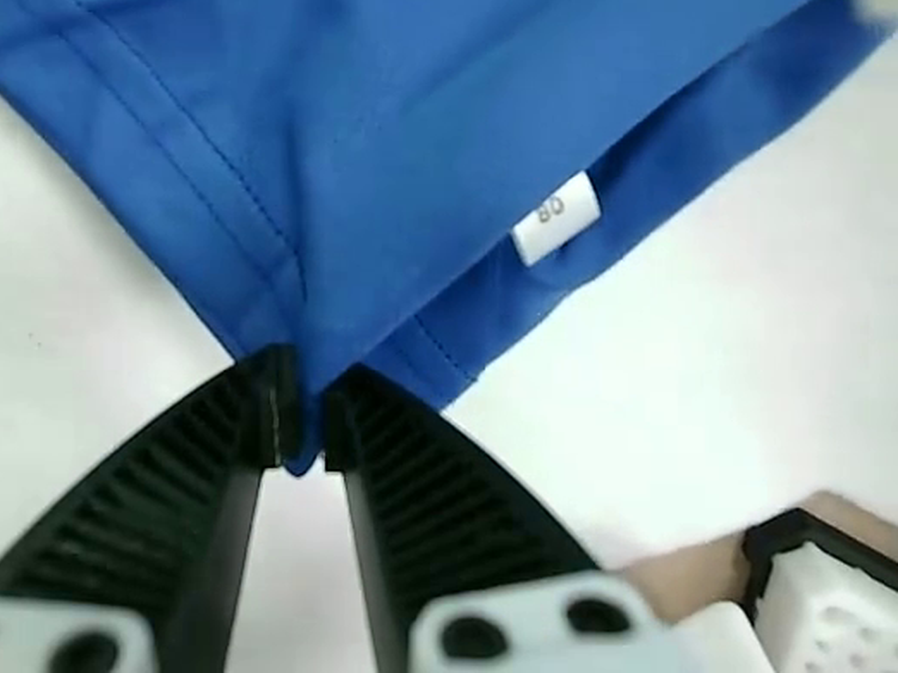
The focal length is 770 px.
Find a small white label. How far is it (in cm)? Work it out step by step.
Position in the image: (572, 209)
Endpoints: (520, 252), (594, 190)
Size in pixels = √((594 - 520)² + (252 - 190)²) = 97 px
Actual size ≈ 1.8 cm
Depth = focal length × actual size / size in pixels = 770 × 1.8 / 97 = 14.3 cm
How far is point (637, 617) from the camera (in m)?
0.075
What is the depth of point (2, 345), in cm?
17.9
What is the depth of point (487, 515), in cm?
9.2
